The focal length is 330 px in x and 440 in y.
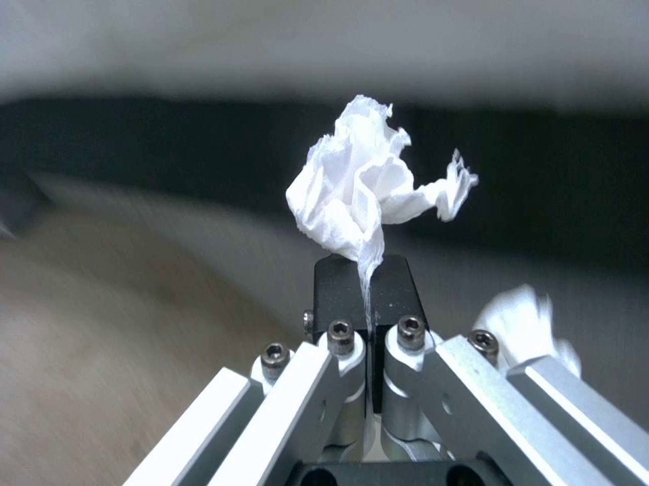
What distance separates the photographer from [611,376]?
0.31 m

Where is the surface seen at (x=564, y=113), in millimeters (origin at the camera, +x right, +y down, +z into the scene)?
(147, -61, 201)

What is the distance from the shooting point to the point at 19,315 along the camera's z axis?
0.65m

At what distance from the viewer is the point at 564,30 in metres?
0.17

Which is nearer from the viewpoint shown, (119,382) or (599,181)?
(599,181)

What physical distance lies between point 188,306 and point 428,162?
484mm

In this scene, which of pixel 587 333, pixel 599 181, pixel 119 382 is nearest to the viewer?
pixel 599 181

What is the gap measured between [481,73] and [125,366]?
584mm

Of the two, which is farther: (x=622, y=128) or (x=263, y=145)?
(x=263, y=145)

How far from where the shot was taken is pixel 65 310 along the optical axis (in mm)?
632

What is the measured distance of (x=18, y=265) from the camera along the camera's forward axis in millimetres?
731

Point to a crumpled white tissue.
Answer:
(362,183)

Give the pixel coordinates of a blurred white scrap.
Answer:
(524,324)

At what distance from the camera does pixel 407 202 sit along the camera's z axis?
0.14 m

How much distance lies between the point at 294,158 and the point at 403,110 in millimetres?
110

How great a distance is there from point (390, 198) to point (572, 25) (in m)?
0.13

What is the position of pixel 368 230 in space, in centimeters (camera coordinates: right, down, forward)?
(1.7, -0.4, 12.7)

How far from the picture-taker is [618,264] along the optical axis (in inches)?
9.81

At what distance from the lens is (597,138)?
204 mm
